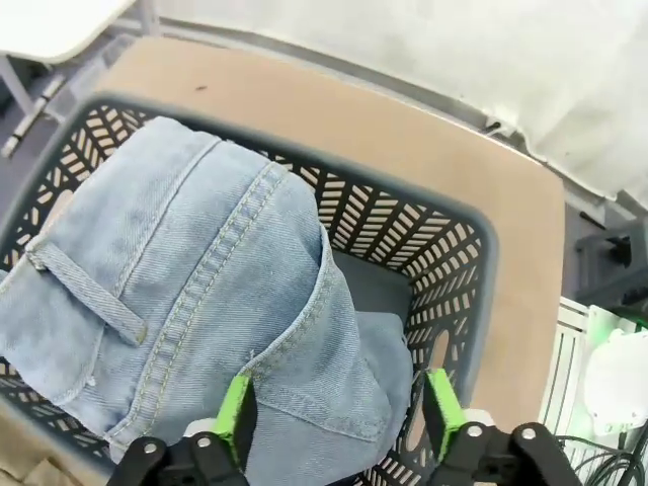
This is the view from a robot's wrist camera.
Input: Tell me the depth offset from point (396, 250) to point (51, 85). I need it in centimeters. Tell me briefly.
Output: It's 73.3 centimeters farther away.
Input: Estimate how far from the lens point (224, 57) is. I need it in centimeters. Tell me briefly.
Output: Somewhere near 42.6 centimeters.
Input: Which is farther out, point (155, 79) or point (21, 113)? Tell me briefly.
Output: Point (21, 113) is more distant.
Input: What's nearer the camera in this picture, point (511, 226) or point (487, 24)? Tell me briefly.
Output: The nearer one is point (511, 226).
Input: So how far is point (396, 250) from point (51, 85), in centimeters? Tell me briefly.
Output: About 146.6 centimeters, straight-line.
